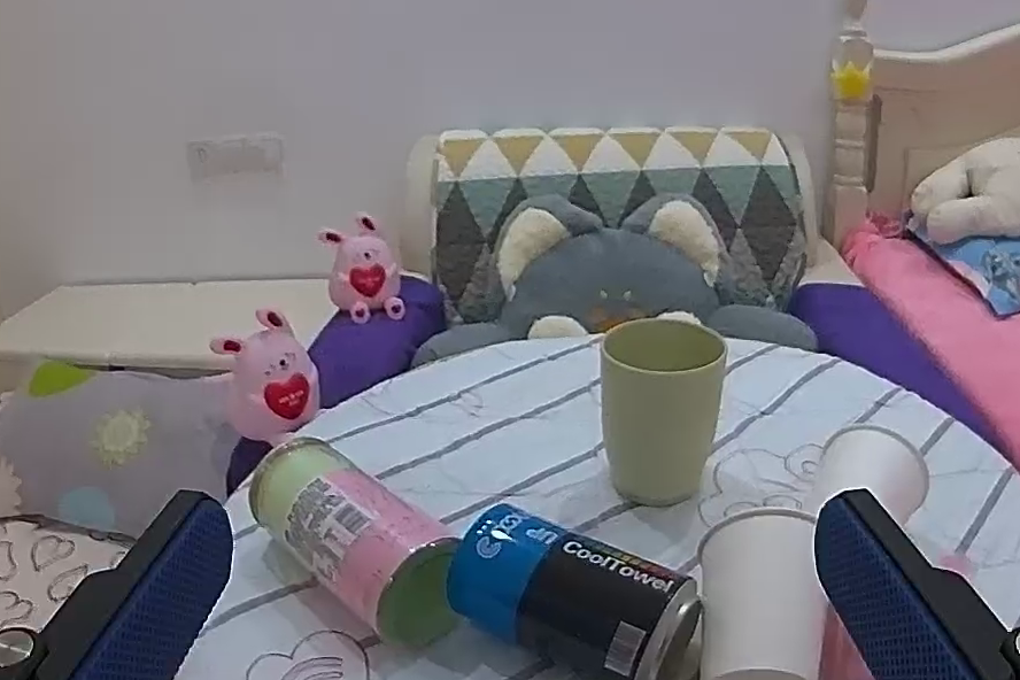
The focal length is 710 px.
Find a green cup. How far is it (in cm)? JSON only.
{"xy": [661, 426], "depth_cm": 40.4}
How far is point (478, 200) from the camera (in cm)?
123.9
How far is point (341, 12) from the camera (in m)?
1.315
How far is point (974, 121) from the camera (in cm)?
122.2
